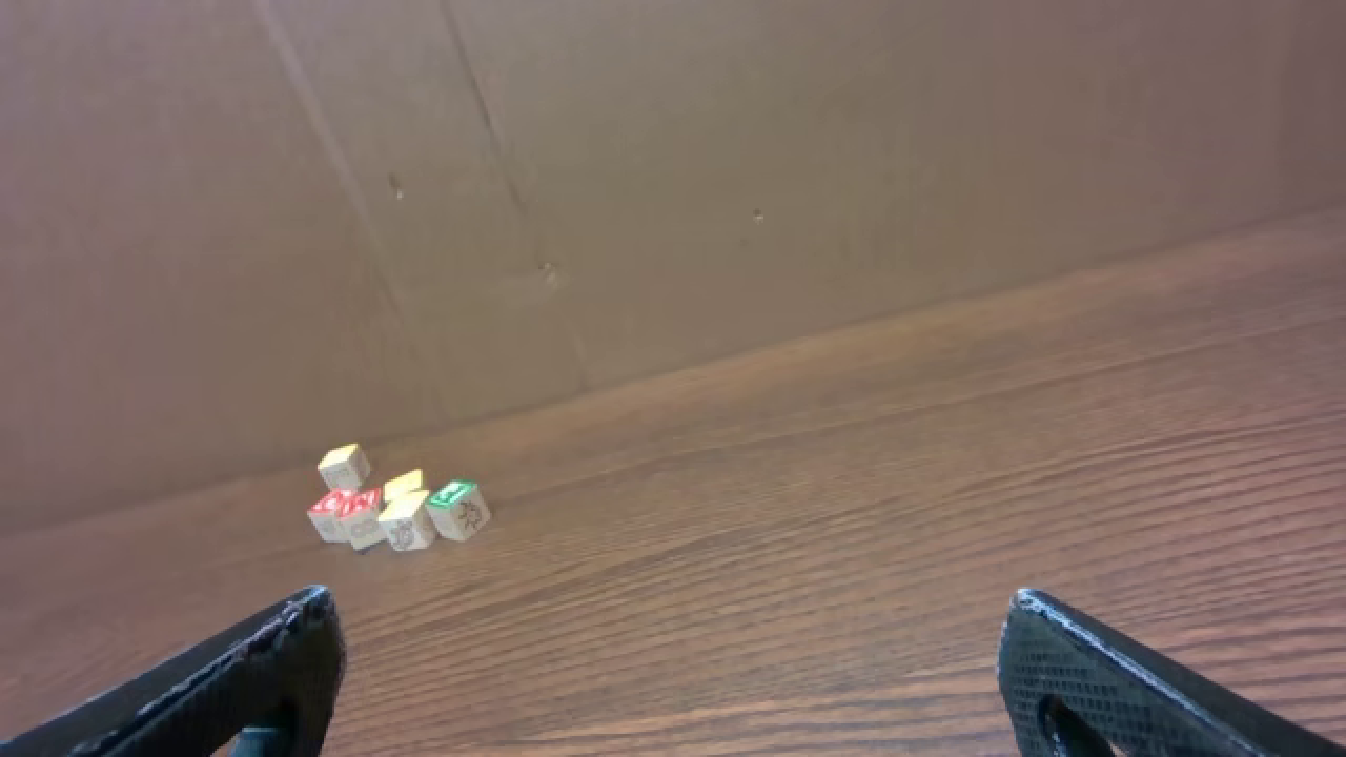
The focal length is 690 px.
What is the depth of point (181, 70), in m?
0.560
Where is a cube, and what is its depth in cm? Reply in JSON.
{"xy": [409, 528], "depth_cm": 48.8}
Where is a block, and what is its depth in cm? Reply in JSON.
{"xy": [459, 514], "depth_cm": 48.2}
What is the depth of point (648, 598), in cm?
38.0
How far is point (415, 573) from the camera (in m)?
0.469
